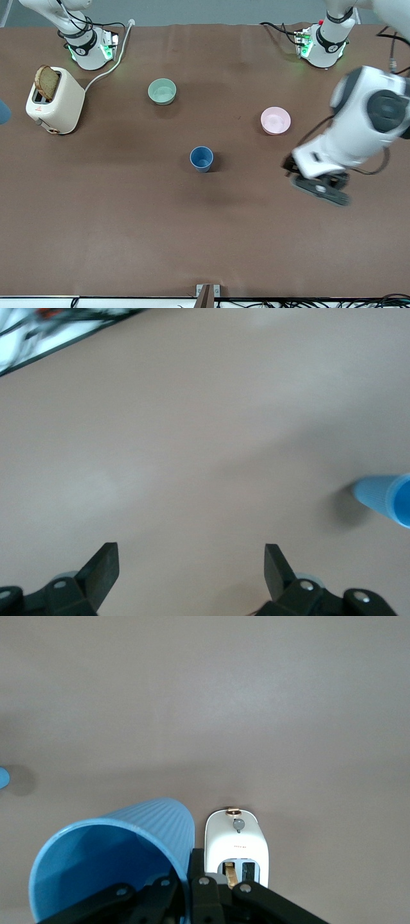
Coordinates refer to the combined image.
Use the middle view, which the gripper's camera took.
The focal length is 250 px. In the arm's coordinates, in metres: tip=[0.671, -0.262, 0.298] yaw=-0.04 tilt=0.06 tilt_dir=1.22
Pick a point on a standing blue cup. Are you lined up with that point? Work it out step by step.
Standing blue cup: pixel (385, 501)
Where the gripper would land: (199, 493)
Error right in the picture ≈ 0.284 m
Error up in the picture ≈ -0.005 m
Picture right, in the arm's axes = (cos(yaw), sin(yaw)) = (cos(-0.04), sin(-0.04)) = (0.999, -0.040)
Picture up, in the arm's axes = (-sin(yaw), cos(yaw)) = (0.040, 0.999)
Move = error right · picture right + error up · picture up = 0.284 · (0.999, -0.040) + (-0.005) · (0.040, 0.999) = (0.284, -0.016) m
Goal = tip + move = (0.671, -0.262) + (0.284, -0.016) = (0.955, -0.278) m
Distance to move = √(0.284² + (-0.016)²) = 0.284 m
Lined up (within 0.02 m)? 0.284 ≥ 0.02, so no
